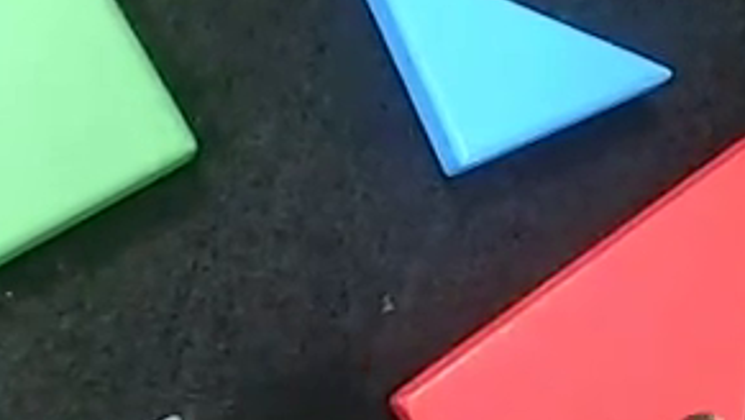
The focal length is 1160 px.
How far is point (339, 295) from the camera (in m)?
0.162
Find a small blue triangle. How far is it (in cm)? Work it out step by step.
Location: (503, 75)
Endpoints: (444, 169), (515, 4)
Size in the image = √((515 - 444)² + (169 - 4)²) = 180 px
Actual size ≈ 2.5 cm
Depth = focal length × actual size / size in the image = 1160 × 2.5 / 180 = 16.1 cm
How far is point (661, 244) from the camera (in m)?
0.159
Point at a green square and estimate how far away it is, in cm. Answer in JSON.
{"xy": [8, 88], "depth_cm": 14.9}
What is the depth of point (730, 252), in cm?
16.0
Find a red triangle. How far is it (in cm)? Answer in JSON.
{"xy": [549, 418], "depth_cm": 15.4}
